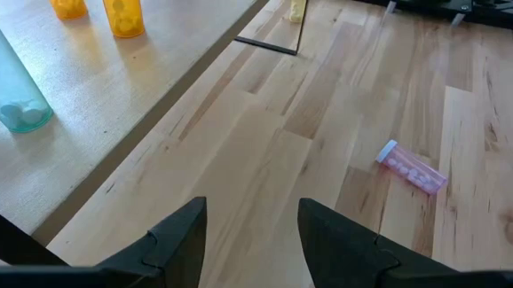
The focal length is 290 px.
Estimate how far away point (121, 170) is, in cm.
30.8
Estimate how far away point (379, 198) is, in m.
0.284
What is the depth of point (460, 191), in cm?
28.6
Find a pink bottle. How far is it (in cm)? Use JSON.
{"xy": [396, 158], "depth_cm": 29.3}
